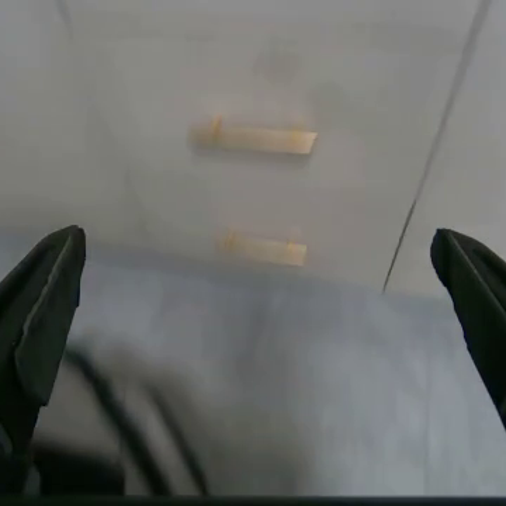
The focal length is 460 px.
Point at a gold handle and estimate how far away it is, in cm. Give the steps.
Pixel: (212, 135)
Edges: (191, 130), (312, 142)
Span in the image = sqrt((312 - 191)^2 + (142 - 130)^2) = 122 px
Real span ≈ 14.3 cm
Depth = focal length * real span / span in the image = 460 * 14.3 / 122 = 53.9 cm
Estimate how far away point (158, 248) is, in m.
0.779
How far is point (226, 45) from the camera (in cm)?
45.1
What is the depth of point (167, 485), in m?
0.685
